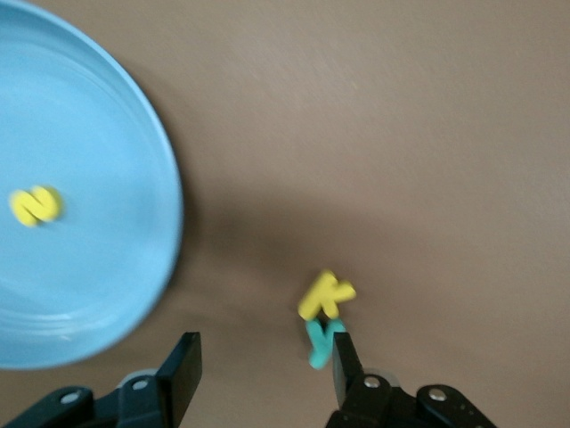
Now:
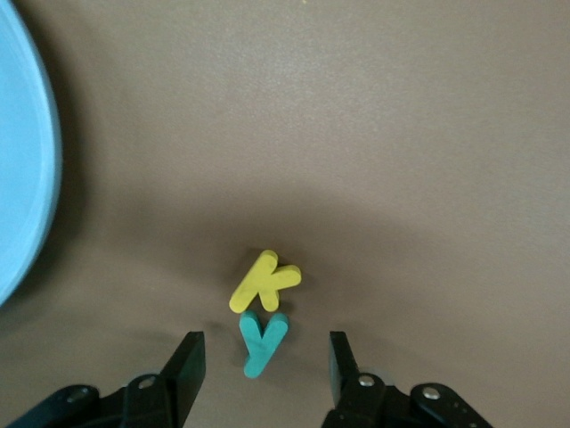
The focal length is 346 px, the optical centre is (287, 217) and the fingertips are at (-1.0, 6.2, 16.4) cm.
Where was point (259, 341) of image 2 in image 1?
[322, 340]
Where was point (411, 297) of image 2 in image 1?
[437, 301]
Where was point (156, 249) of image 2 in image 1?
[242, 270]
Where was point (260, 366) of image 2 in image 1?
[323, 359]
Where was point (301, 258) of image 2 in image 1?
[353, 275]
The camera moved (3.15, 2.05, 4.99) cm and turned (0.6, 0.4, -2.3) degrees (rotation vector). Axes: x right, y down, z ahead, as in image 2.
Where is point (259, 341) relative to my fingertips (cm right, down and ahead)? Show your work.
In image 1: (322, 340)
Lens distortion: small
Corrected for the turn = (322, 340) rotated by (-0.6, -0.4, 2.3) degrees = (315, 345)
Disparity in x = 315 - 259 = 56 px
Pixels from centre = 315 - 287 = 28 px
Depth = (focal length × move right - pixels from centre × move ahead) / disparity = (346 × 3.15 - 28 × 4.99) / 56 = (1089.9 - 139.72) / 56 = 950.18 / 56 = 17.0 cm
Right of the camera = (x - centre x) × depth / focal length = (259 - 287) × 17.0 / 346 = -1.4 cm
Down from the camera = (y - centre y) × depth / focal length = (341 - 217) × 17.0 / 346 = 6.1 cm
From the fingertips = (right, down, depth) - fingertips = (-1.4, 6.1, 17.0) - (-1.0, 6.2, 16.4) = (-0.4, -0.1, 0.6) cm
If I closed now, would that point be between the fingertips? maybe
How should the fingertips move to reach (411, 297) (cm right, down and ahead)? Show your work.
In image 1: (437, 301)
Lens distortion: small, but the point shifts too little to triangulate reliably
Depth ≈ 17.0 cm
Right of the camera = (x - centre x) × depth / focal length = (411 - 287) × 17.0 / 346 = 6.1 cm
Down from the camera = (y - centre y) × depth / focal length = (297 - 217) × 17.0 / 346 = 3.9 cm
From the fingertips = (right, down, depth) - fingertips = (6.1, 3.9, 17.0) - (-1.0, 6.2, 16.4) = (7.1, -2.3, 0.6) cm
If I closed now, would that point be between the fingertips? no
